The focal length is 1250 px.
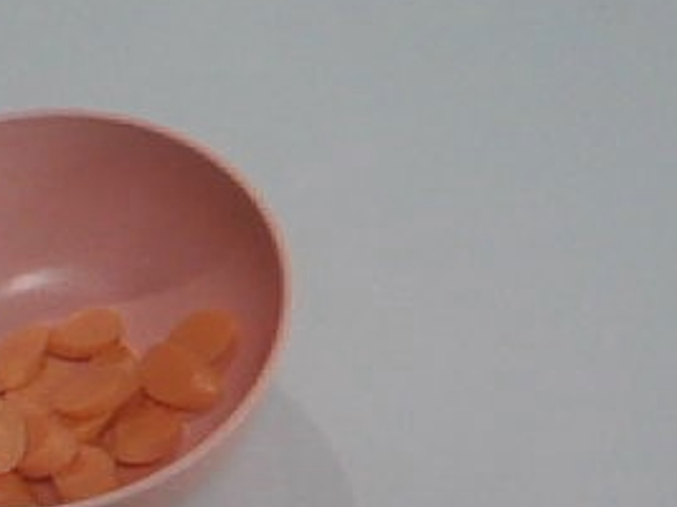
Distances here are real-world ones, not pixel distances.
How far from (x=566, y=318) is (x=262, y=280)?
0.353 ft

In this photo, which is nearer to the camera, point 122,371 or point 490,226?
point 122,371

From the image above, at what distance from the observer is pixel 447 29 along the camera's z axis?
484mm

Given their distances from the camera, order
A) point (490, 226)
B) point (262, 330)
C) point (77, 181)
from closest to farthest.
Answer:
point (262, 330), point (77, 181), point (490, 226)

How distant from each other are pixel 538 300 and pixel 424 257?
39mm

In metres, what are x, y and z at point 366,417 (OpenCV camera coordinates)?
(0.008, 0.048, 0.369)

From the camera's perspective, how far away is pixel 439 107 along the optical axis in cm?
45.6

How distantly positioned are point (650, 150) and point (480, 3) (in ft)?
0.308

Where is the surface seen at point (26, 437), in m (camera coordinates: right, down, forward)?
(-0.084, 0.050, 0.330)

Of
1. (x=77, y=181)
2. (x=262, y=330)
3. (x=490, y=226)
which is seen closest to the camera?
(x=262, y=330)

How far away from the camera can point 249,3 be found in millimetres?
489

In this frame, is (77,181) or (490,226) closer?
(77,181)

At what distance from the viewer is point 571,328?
1.296 feet

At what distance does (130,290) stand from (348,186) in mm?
92

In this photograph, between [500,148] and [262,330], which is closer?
[262,330]

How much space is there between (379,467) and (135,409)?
72 mm

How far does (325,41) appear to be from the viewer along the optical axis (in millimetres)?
477

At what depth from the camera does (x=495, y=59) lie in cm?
47.4

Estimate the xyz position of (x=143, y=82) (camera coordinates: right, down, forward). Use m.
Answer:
(-0.072, -0.063, 0.458)

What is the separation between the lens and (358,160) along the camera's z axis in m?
0.437

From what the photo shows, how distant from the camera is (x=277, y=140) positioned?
44.2 centimetres

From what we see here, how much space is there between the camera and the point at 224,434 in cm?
29.5
